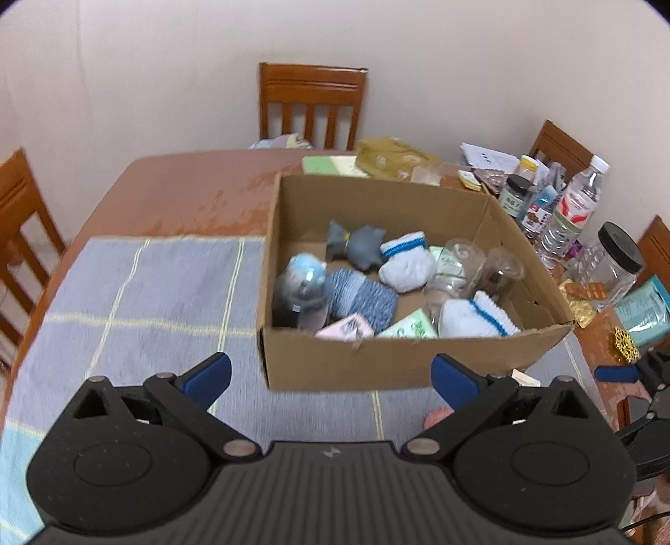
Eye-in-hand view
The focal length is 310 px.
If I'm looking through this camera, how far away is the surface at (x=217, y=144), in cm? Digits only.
112

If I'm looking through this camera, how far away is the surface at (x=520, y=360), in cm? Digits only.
27

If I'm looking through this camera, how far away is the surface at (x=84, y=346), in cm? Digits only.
27

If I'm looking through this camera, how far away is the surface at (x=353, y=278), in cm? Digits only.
33

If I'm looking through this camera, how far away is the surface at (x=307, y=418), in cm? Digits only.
27

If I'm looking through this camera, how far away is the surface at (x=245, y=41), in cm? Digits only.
83

